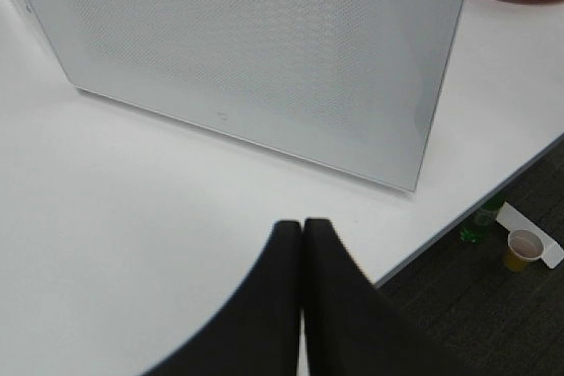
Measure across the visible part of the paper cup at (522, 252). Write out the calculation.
True size ~ 9.5 cm
Edges: (518, 272), (528, 231)
Size in pixels = sqrt((528 - 518)**2 + (272 - 231)**2) = 42 px
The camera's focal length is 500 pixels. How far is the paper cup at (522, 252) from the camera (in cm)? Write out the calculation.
Distance from the camera = focal length * true size / size in pixels = 500 * 9.5 / 42 = 113.1 cm
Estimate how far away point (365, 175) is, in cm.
41.8
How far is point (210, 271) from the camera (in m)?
0.38
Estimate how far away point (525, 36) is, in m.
0.56
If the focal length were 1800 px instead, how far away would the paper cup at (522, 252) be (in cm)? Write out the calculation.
Distance from the camera = focal length * true size / size in pixels = 1800 * 9.5 / 42 = 407.1 cm
